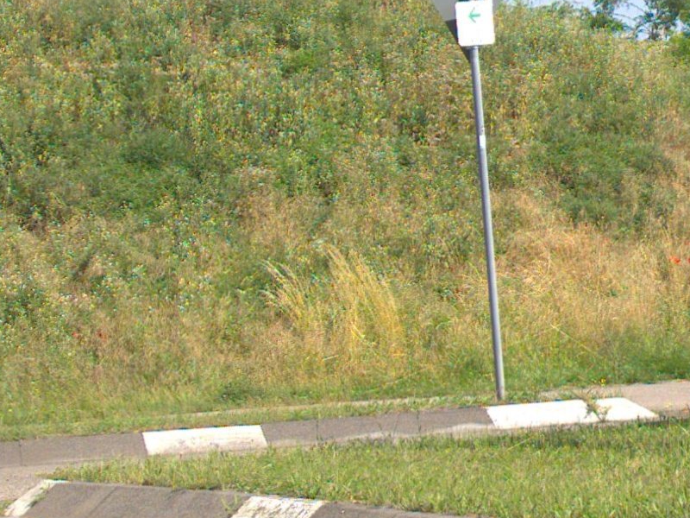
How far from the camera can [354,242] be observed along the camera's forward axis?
89.8 ft

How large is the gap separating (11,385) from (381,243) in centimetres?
446

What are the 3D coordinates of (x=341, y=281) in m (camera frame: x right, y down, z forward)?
(-0.03, 0.20, 26.56)

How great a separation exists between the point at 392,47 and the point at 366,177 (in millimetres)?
2721

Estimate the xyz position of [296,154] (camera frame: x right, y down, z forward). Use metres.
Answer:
(-0.47, -0.98, 28.36)

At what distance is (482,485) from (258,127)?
1724cm

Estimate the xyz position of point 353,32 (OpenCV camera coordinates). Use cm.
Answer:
(8, -231, 3041)

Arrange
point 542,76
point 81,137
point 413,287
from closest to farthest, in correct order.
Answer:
point 413,287
point 81,137
point 542,76

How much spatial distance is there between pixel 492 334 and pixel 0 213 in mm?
4931

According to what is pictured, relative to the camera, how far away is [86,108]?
28.7 metres

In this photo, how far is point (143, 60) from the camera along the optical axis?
29.5 meters

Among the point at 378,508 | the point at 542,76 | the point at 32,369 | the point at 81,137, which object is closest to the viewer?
the point at 378,508

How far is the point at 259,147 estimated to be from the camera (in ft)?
93.1

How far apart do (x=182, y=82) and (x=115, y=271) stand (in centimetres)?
330

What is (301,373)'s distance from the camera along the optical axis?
24.5 m

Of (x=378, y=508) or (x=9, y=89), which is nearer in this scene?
(x=378, y=508)

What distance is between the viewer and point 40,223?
27244 millimetres

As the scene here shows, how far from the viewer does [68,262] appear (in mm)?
26508

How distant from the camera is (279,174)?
27892 millimetres

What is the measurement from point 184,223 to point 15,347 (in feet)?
9.18

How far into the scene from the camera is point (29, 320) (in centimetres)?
2553

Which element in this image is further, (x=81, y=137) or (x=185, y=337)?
(x=81, y=137)

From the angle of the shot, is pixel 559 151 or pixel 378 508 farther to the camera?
pixel 559 151
